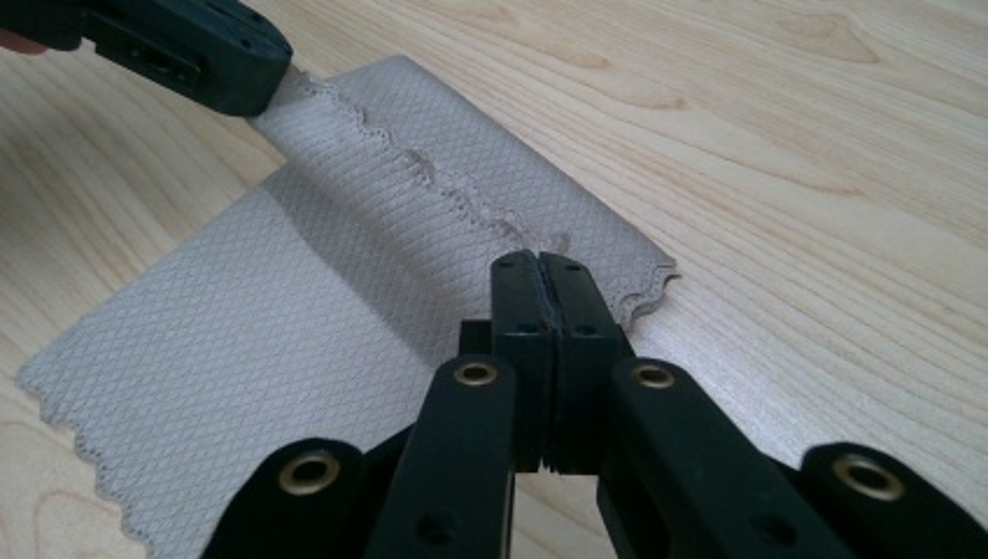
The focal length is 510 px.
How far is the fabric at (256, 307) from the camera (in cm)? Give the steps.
Actual size ≈ 16.3 cm
Opposite edges: (48, 419), (539, 157)
Apparent size = √((539 − 48)² + (419 − 157)²) = 557 px
Distance from the camera = focal length × actual size / apparent size = 510 × 16.3 / 557 = 14.9 cm
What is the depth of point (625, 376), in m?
0.071
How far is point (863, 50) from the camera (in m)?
0.191
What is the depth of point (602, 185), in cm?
17.1
